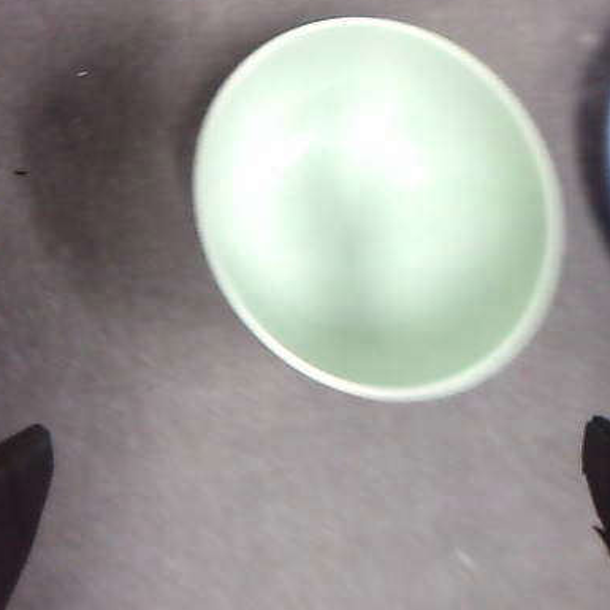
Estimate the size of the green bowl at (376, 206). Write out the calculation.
Real size ~ 13.8 cm
Edges: (377, 19), (377, 400)
Size in the image = 400 - 19 = 381 px
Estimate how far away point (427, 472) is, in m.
0.295
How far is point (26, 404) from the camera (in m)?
0.257
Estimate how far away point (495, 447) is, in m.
0.305
